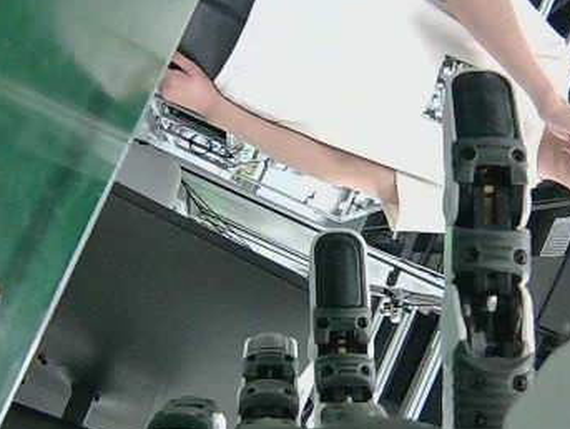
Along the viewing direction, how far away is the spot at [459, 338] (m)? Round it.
~0.17 metres
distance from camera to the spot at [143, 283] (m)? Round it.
~0.53 metres
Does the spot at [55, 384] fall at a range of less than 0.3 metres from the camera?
No
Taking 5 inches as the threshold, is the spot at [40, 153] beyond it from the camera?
Yes
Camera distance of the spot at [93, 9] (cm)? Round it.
~16 centimetres
